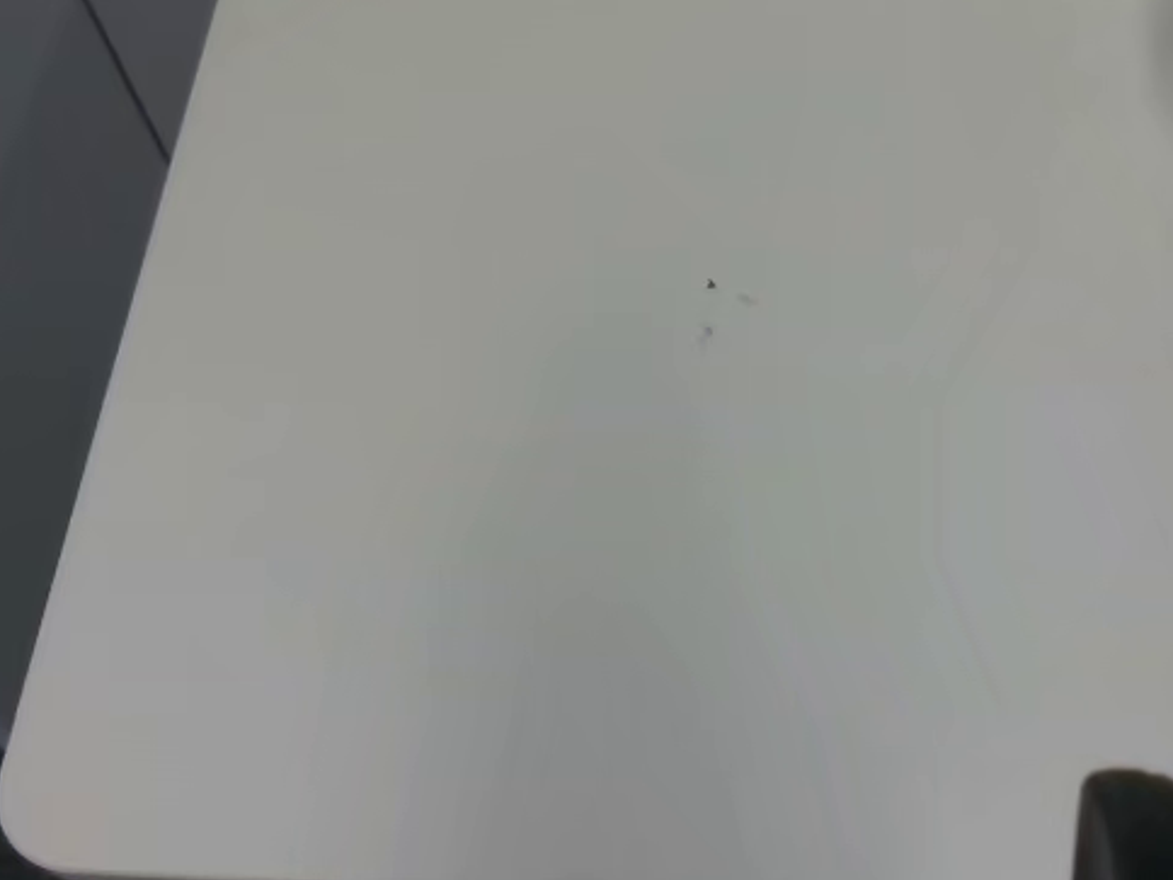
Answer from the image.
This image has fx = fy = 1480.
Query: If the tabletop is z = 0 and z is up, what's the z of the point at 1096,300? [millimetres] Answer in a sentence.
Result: Its height is 0 mm.
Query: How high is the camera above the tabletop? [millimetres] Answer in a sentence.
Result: It's 469 mm up.
